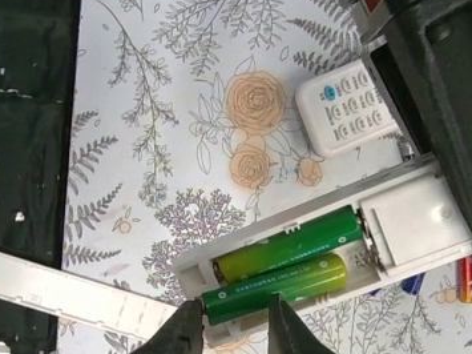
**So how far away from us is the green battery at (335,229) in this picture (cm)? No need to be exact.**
~15 centimeters

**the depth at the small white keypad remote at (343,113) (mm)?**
~320 millimeters

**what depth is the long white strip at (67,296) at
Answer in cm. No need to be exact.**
~34 centimeters

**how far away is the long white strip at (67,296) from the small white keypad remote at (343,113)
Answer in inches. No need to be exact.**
~8 inches

